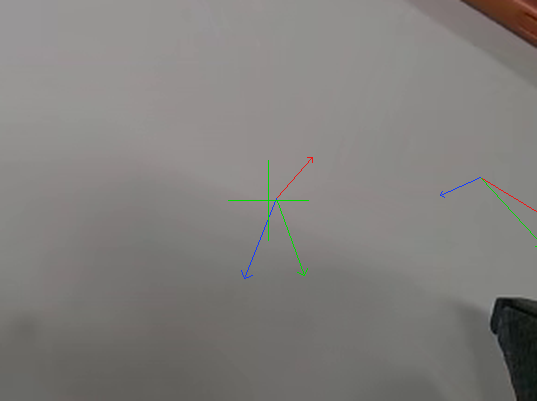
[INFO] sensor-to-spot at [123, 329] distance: 113 mm.
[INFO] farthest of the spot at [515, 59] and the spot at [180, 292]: The spot at [515, 59].
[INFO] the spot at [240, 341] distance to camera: 113 mm.
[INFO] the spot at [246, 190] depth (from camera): 132 mm.
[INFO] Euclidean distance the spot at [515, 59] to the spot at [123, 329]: 95 mm.
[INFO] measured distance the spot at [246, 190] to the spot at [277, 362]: 34 mm.
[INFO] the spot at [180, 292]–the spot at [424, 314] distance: 38 mm.
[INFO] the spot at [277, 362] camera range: 111 mm.
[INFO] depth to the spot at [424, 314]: 117 mm.
